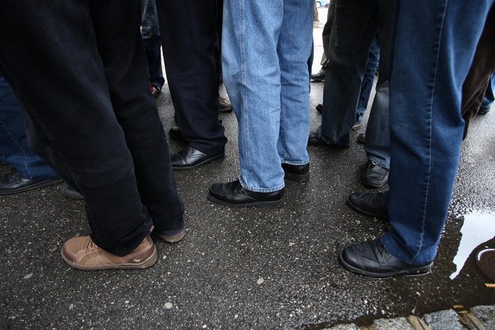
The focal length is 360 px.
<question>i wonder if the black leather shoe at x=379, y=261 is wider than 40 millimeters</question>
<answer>Yes.</answer>
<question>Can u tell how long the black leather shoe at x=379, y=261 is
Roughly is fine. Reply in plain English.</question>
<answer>I'd say 296 millimeters.</answer>
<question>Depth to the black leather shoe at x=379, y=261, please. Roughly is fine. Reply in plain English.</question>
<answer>Around 1168 millimeters.</answer>
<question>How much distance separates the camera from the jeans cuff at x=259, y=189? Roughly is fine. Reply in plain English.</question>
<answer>I'd say 1416 millimeters.</answer>
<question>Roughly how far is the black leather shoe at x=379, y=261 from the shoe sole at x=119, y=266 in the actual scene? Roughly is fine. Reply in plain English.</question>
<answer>843 millimeters</answer>
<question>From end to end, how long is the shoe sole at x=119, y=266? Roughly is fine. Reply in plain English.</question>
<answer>That's around 303 millimeters.</answer>
